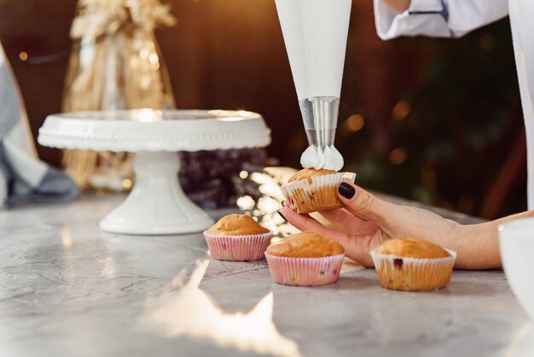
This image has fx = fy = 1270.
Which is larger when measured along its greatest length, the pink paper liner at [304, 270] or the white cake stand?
The white cake stand.

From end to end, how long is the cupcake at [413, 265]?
~6.9 cm.

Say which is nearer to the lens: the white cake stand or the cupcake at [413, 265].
The cupcake.

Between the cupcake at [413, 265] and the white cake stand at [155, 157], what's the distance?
~48.1 cm.

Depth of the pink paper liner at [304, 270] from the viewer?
~111.6 cm.

